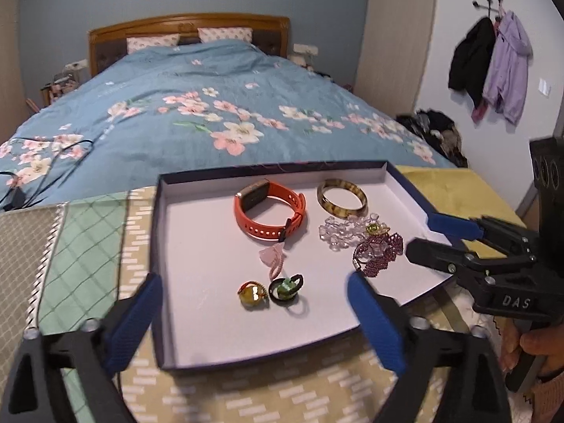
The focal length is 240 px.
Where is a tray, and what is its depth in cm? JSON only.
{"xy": [213, 354], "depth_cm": 13.7}
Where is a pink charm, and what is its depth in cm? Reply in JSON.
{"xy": [273, 258], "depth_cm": 19.5}
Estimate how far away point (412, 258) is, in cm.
13.7
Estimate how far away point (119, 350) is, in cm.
6.2
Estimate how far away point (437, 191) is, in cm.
30.9
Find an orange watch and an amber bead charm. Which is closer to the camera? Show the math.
Orange watch: at (269, 214), depth: about 24.3 cm
Amber bead charm: at (251, 294), depth: about 16.5 cm
Comparison: 16.5 < 24.3
Answer: amber bead charm
